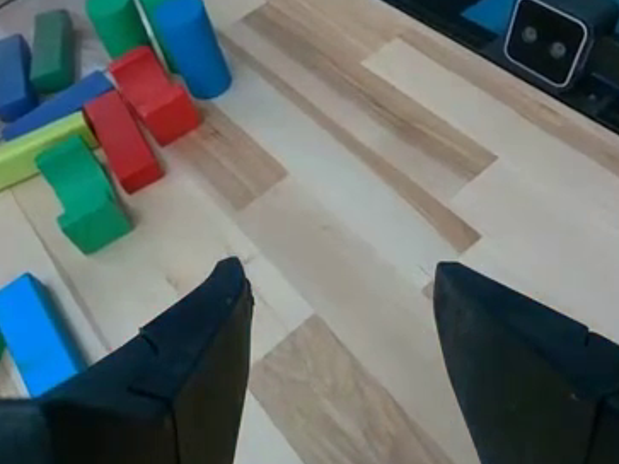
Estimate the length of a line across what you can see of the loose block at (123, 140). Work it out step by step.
Real size ~ 2.5 cm
Edge pixels: (104, 151), (141, 131)
Size in the image = sqrt((141 - 104)**2 + (151 - 131)**2) = 42 px
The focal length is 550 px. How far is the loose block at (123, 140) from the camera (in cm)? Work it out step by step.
Depth = focal length * real size / size in the image = 550 * 2.5 / 42 = 32.7 cm
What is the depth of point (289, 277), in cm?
27.8
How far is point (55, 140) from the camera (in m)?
0.33
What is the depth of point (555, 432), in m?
0.07
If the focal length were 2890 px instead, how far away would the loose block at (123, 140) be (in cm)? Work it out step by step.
Depth = focal length * real size / size in the image = 2890 * 2.5 / 42 = 172.0 cm
